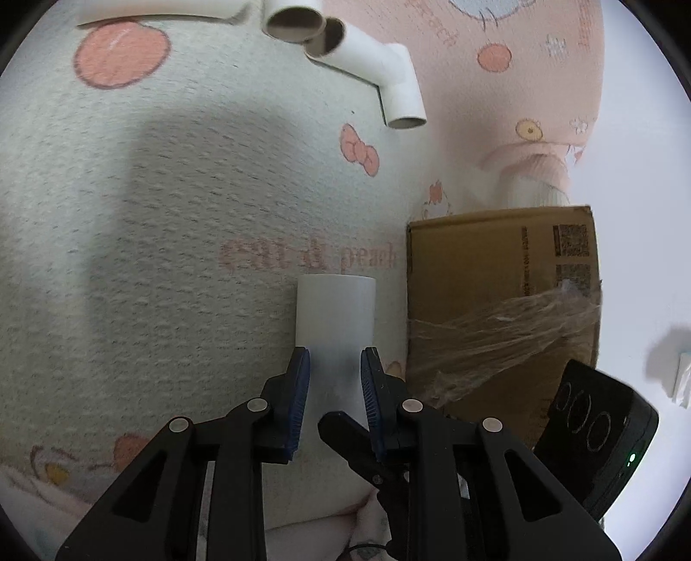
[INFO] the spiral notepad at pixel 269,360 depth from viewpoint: Not in view
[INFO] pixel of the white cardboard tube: 335,319
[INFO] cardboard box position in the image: 496,293
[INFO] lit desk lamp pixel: Not in view
